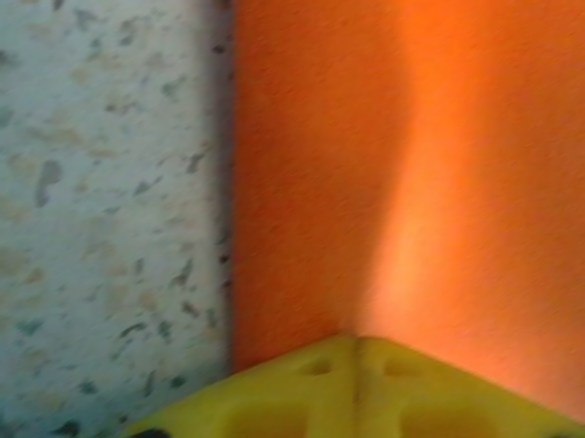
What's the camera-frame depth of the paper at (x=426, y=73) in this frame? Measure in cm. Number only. 10
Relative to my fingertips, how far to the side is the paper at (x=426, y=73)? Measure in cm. right: 1
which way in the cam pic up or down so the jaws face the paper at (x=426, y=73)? up
